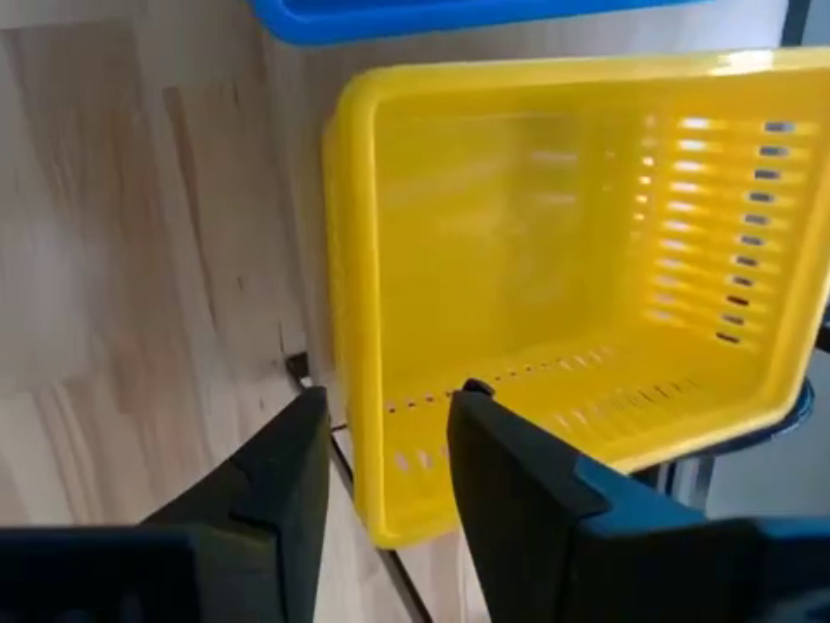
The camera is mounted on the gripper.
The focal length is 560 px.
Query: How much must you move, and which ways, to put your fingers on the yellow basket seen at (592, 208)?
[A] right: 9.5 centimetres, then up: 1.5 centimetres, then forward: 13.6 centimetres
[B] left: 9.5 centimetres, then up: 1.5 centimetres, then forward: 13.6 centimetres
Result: A
